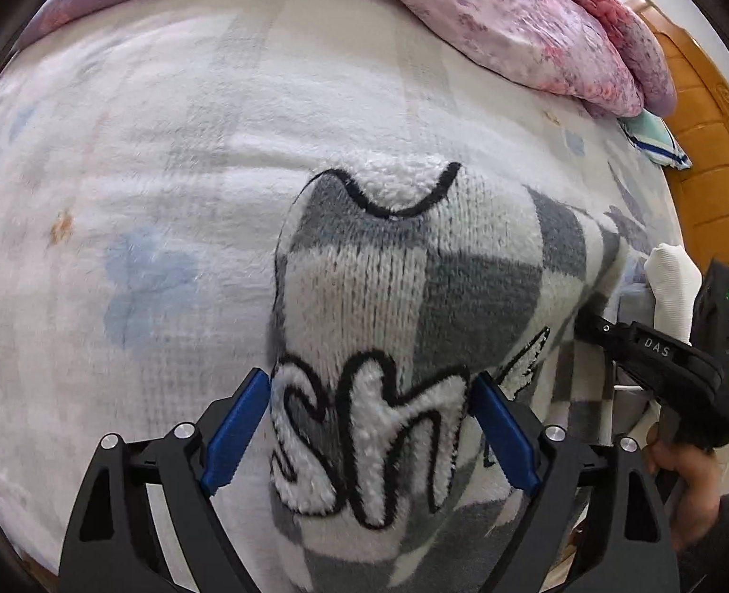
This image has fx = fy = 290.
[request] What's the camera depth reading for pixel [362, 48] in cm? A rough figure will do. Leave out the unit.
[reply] 21
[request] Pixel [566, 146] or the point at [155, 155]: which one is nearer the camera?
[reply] point at [155, 155]
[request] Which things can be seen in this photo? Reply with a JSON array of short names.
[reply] ["checkered fuzzy fabric item", "pale bedding with faint flowers", "pink floral fabric", "orange-brown wooden surface", "black gripper with blue pads", "black device marked DAS", "human hand"]
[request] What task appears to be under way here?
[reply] Grippers seem to be handling a checkered fabric item on a bed, perhaps to fold or straighten it.
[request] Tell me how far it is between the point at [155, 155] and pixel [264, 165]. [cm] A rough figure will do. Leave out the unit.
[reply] 9
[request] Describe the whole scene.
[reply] A fuzzy grey and white checkered fabric item with black-outlined lettering lies on pale bedding with a faint flower pattern. A black gripper with two blue-padded fingers reaches in from the bottom, while a hand and a black device are visible at the right. Pink floral fabric and an orange-brown wooden surface appear near the top right.
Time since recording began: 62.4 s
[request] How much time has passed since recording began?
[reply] 62.4 s have passed since recording began.
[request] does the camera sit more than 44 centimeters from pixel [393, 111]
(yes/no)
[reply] no
